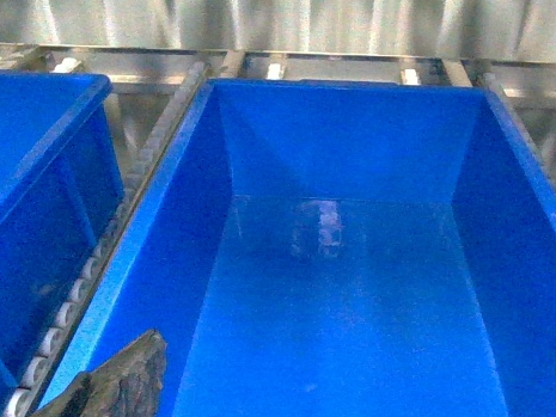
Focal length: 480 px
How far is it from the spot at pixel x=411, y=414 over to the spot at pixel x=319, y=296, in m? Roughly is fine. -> ~0.17 metres.
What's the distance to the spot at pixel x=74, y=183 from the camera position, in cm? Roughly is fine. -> ~54 centimetres.
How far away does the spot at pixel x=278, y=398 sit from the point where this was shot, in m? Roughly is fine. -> ~0.44 metres.
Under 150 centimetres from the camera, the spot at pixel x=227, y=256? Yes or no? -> Yes.
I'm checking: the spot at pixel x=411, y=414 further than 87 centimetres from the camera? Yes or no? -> No.
